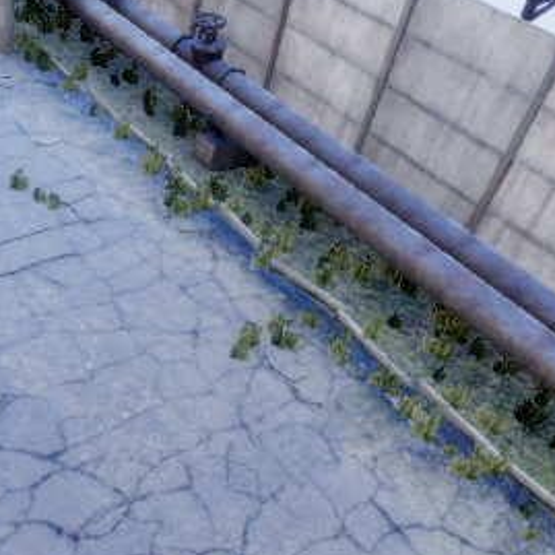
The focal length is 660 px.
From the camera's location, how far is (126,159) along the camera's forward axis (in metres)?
11.7

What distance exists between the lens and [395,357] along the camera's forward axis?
920 centimetres

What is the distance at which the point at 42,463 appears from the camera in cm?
633

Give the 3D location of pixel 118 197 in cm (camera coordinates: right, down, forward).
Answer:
(-259, -128, 1065)

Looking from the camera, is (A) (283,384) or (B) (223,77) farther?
(B) (223,77)

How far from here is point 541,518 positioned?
24.7ft

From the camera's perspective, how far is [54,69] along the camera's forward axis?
14.0 m

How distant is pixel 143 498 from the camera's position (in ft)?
20.8

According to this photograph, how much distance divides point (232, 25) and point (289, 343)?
31.0ft

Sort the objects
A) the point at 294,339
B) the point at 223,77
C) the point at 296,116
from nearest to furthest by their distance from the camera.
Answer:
1. the point at 294,339
2. the point at 296,116
3. the point at 223,77

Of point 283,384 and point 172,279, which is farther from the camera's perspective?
point 172,279

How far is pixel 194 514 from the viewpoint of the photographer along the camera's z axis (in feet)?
20.8

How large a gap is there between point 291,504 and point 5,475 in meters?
2.88

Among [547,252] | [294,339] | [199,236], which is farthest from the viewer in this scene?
[547,252]

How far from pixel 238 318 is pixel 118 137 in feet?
16.8

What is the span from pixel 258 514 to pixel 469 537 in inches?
92.0

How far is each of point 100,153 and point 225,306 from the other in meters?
4.32

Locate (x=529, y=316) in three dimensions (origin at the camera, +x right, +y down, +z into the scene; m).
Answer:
(3.15, 0.52, 8.48)

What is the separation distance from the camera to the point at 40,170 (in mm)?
10666

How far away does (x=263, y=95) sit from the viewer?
12299 millimetres

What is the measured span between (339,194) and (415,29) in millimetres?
3901

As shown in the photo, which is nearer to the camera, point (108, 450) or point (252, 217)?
point (108, 450)

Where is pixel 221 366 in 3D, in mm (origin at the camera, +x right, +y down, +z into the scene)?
(-709, 1120, 8137)
